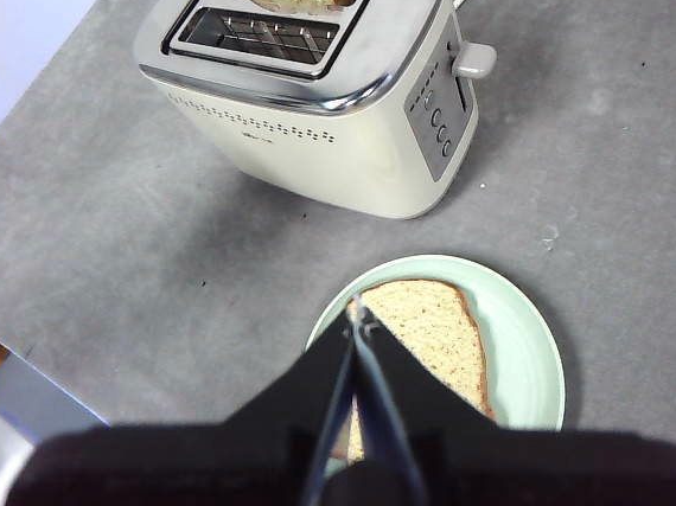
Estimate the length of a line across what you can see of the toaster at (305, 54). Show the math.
Actual size ≈ 28.4 cm
Endpoints: (152, 10), (476, 103)
Size in the image = √((476 - 152)² + (103 - 10)²) = 337 px
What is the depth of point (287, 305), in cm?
49.4
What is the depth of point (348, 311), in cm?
12.6
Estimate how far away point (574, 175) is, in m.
0.457
